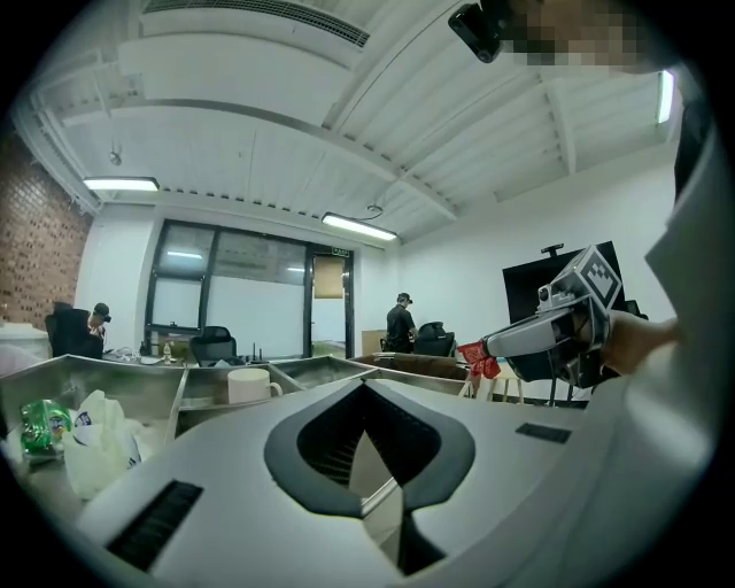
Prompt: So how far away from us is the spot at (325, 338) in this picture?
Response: Roughly 295.5 cm from the viewpoint.

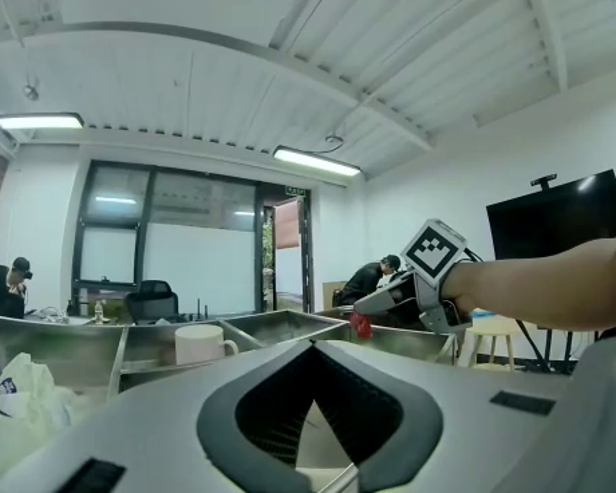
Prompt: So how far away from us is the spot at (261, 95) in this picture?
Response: Roughly 175.6 cm from the viewpoint.

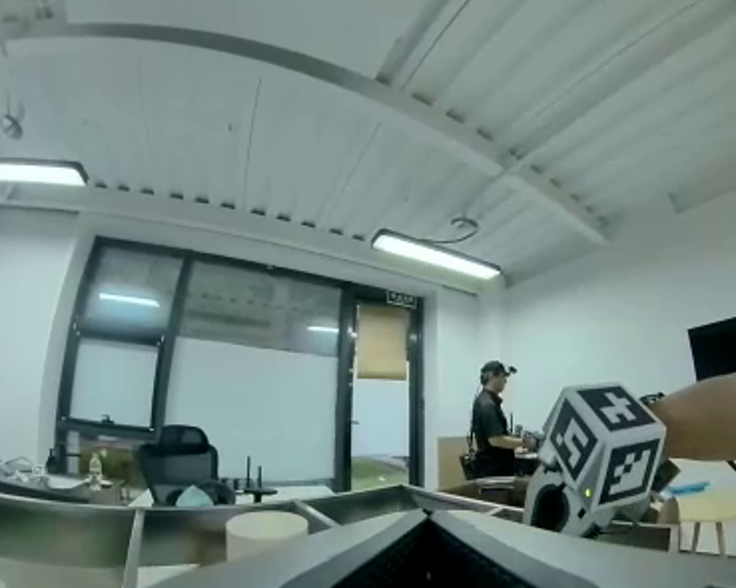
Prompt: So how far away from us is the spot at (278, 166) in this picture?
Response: Roughly 227.1 cm from the viewpoint.

